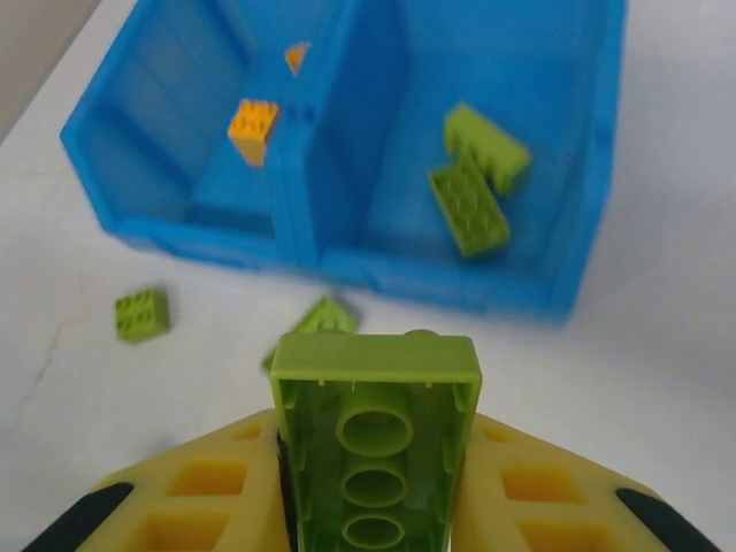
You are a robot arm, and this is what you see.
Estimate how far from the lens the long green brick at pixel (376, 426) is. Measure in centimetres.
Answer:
7.7cm
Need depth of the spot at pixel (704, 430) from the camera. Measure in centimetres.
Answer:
24.2cm
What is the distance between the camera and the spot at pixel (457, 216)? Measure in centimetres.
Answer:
29.5cm
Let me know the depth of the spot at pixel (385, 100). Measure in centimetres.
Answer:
32.9cm
